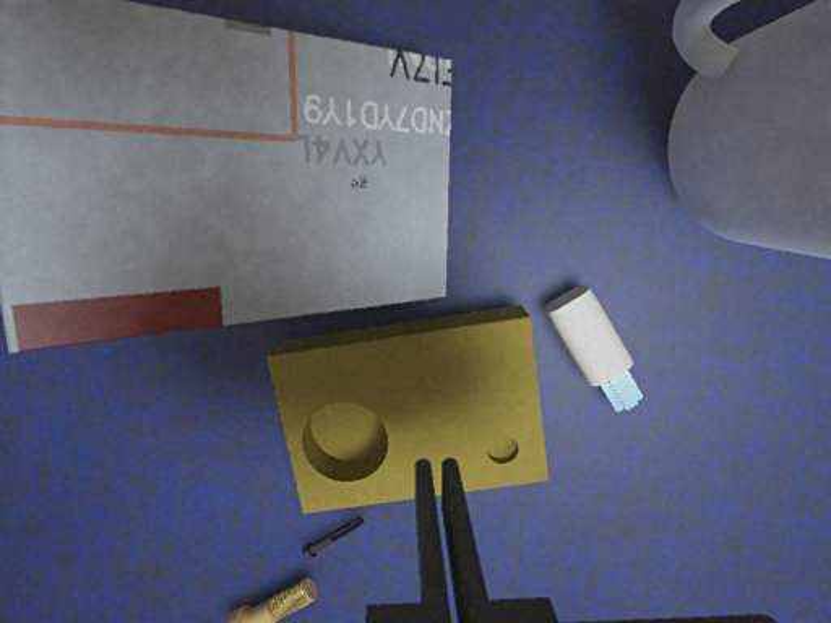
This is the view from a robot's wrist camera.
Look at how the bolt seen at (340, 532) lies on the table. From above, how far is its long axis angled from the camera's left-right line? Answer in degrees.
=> 33 deg.
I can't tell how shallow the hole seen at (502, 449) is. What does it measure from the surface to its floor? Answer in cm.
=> 0.5 centimetres.
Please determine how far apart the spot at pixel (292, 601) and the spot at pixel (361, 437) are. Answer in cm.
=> 7.9 centimetres.
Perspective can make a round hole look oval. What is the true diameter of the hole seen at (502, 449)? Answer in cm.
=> 1.2 centimetres.
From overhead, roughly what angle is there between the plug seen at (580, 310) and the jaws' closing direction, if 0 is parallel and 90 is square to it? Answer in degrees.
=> 58 deg.
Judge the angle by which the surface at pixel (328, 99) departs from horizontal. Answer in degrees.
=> 35 deg.
